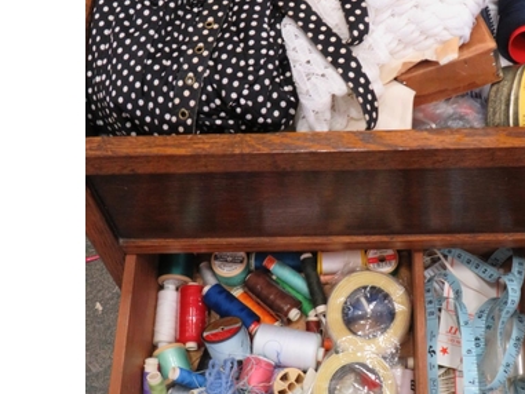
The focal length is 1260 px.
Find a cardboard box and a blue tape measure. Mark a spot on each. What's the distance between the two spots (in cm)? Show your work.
Cardboard box: at (456, 70), depth ≈ 87.0 cm
Blue tape measure: at (477, 332), depth ≈ 91.0 cm
Gap in the image plane ≈ 18.6 cm
Depth gap = 91.0 - 87.0 = 4.0 cm
Straight-line distance = √(gap in the image plane² + depth gap²) = √(18.6² + 4.0²) = 19.0 cm
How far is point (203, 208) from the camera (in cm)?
85.2
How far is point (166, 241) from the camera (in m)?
0.891
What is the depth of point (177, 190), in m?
0.829
